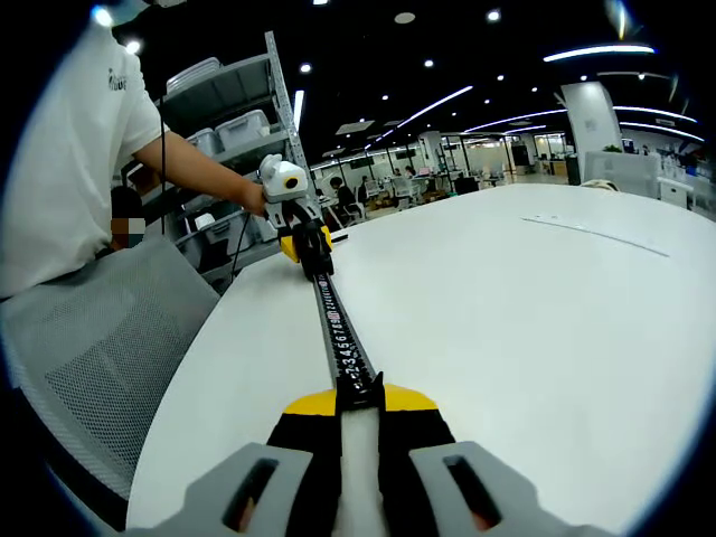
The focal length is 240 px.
[request] Does the camera see pixel <496, 288> at a greater distance than pixel <172, 324>? Reply YES or NO.
[reply] NO
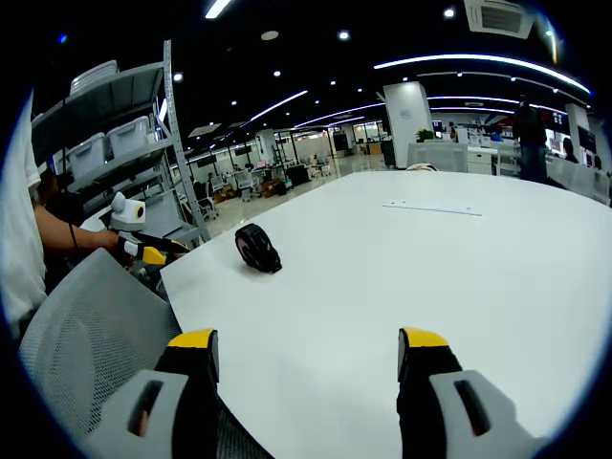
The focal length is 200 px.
[request] Does the camera see pixel <452, 175> at a greater distance than pixel <291, 364>? Reply YES or NO.
[reply] YES
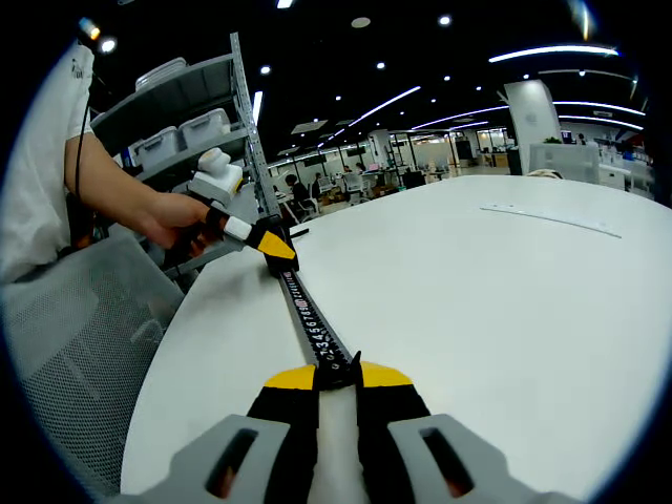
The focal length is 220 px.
[request] Does the camera see pixel <437, 248> at a greater distance than pixel <417, 138>? Reply YES or NO.
[reply] NO
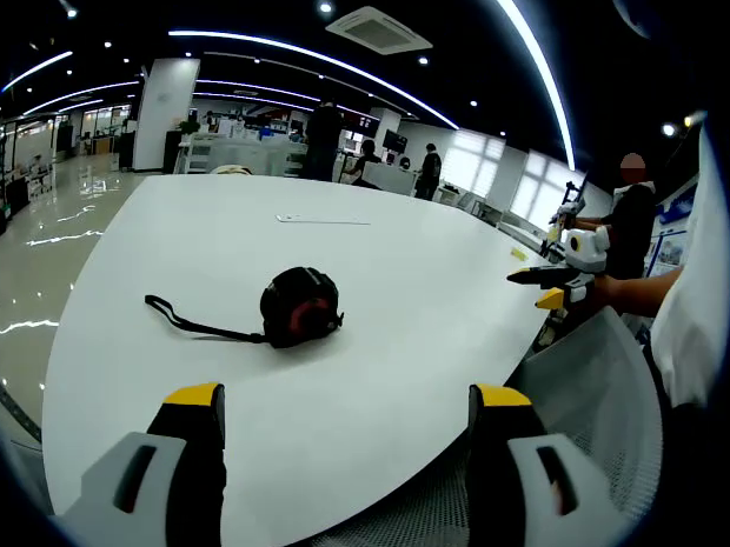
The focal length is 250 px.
[request] Does the camera see pixel <416, 211> at a greater distance than pixel <493, 162>? Reply YES or NO.
[reply] NO
